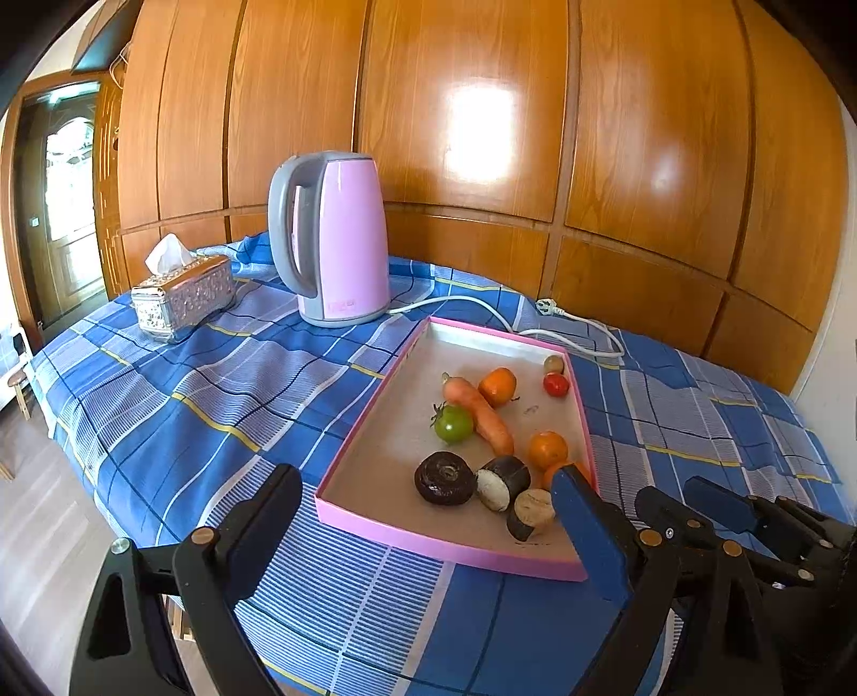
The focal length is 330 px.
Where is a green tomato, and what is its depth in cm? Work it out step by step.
Pixel: (453, 421)
Edge pixels: (432, 420), (473, 428)
Apparent size = √((473 - 432)² + (428 - 420)²) = 42 px
Real size ≈ 3.5 cm
Distance from the camera = focal length · real size / apparent size = 330 · 3.5 / 42 = 27.5 cm
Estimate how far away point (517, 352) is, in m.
0.41
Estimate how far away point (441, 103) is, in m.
0.43
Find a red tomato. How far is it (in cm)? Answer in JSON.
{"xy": [555, 383], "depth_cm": 34.5}
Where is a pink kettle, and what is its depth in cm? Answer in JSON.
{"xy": [325, 206], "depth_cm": 35.9}
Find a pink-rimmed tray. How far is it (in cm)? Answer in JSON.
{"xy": [367, 496], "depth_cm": 22.4}
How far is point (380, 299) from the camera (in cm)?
46.7
